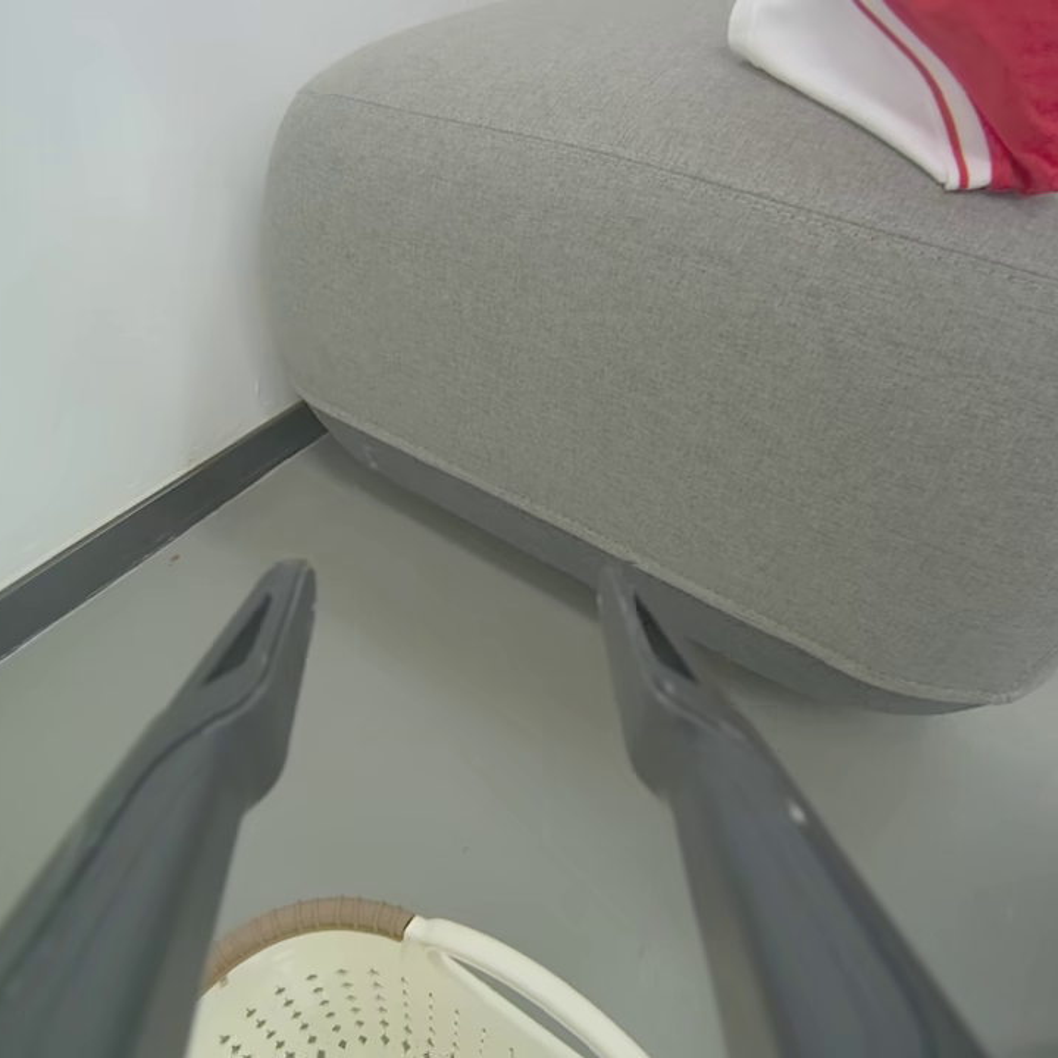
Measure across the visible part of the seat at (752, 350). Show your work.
Real size ≈ 31.5 cm
Endpoints: (728, 654), (774, 82)
Size in pixels = √((774 - 728)² + (654 - 82)²) = 574 px
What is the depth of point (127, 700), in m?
0.51
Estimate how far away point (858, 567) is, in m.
0.35
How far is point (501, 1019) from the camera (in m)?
0.27
